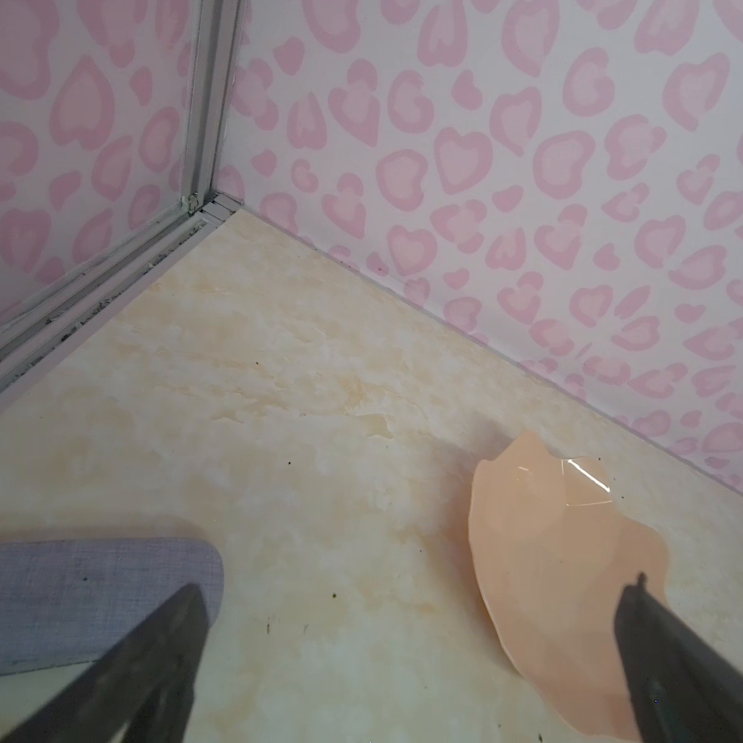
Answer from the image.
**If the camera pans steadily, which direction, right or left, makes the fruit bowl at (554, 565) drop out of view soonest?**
left

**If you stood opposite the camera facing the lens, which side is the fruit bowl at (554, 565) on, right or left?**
left

